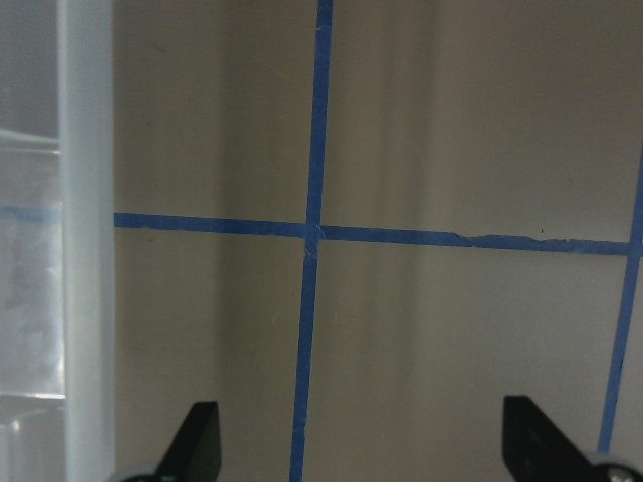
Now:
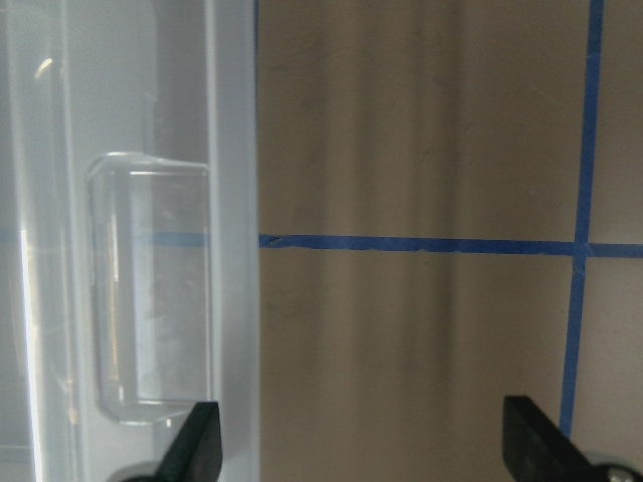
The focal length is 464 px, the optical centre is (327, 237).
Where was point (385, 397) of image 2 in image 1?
[112, 376]
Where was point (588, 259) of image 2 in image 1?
[320, 242]
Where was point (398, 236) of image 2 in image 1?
[119, 211]
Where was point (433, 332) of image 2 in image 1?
[160, 312]
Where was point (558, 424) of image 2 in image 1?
[293, 408]
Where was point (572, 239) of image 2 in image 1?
[304, 220]
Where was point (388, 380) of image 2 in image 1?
[114, 359]
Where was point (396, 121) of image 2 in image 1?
[112, 88]
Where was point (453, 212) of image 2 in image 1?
[177, 188]
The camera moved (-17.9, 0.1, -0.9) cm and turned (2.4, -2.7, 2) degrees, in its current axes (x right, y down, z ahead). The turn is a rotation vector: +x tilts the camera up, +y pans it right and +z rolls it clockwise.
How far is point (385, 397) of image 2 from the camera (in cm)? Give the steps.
In image 1: (112, 376)
Lens distortion: small
Without the rotation = (112, 376) rotated by (-2.4, 2.7, -2) degrees = (141, 401)
Shift in x = 141 − 385 = -244 px
Pixels from centre = 141 − 327 = -186 px
Depth = (focal length × move right − pixels from centre × move ahead) / shift = (464 × (-17.9) − (-186) × (-0.9)) / (-244) = (-8305.6 − 167.4) / (-244) = -8473 / (-244) = 34.7 cm
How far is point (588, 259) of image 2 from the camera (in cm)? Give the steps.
In image 1: (320, 242)
Lens distortion: small
Without the rotation = (320, 242) rotated by (-2.4, 2.7, -2) degrees = (342, 261)
Shift in x = 342 − 588 = -246 px
Pixels from centre = 342 − 327 = 15 px
Depth = (focal length × move right − pixels from centre × move ahead) / shift = (464 × (-17.9) − 15 × (-0.9)) / (-246) = (-8305.6 − (-13.5)) / (-246) = -8292.1 / (-246) = 33.7 cm
